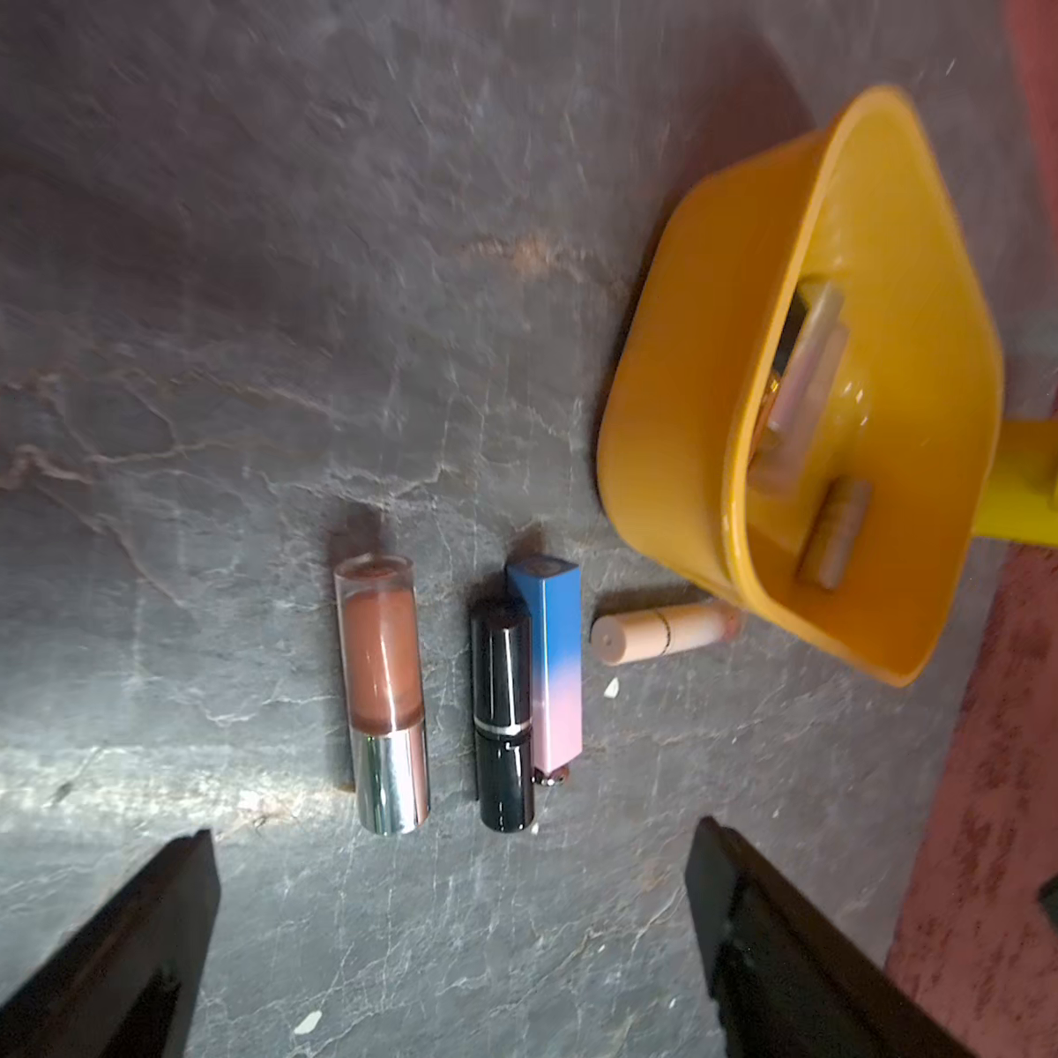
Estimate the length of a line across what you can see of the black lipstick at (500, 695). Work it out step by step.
Real size ≈ 7.9 cm
Edges: (497, 595), (505, 832)
Size in the image = √((505 - 497)² + (832 - 595)²) = 237 px
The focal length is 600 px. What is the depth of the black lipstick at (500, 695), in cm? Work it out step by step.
Depth = focal length × real size / size in the image = 600 × 7.9 / 237 = 20.0 cm
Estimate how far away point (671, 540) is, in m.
0.201
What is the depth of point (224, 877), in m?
0.167
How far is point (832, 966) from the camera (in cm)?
6.5
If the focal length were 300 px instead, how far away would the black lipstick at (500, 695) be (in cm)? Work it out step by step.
Depth = focal length × real size / size in the image = 300 × 7.9 / 237 = 10.0 cm
